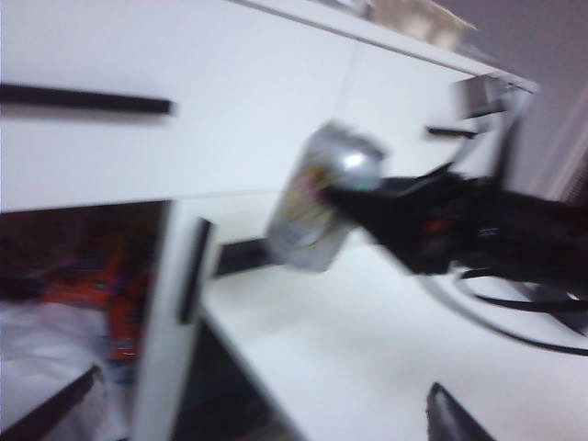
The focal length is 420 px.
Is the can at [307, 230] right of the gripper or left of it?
right

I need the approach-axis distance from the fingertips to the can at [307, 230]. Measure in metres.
0.215 metres

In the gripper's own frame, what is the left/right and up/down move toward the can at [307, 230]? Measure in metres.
0.012 metres to the right, then 0.083 metres down

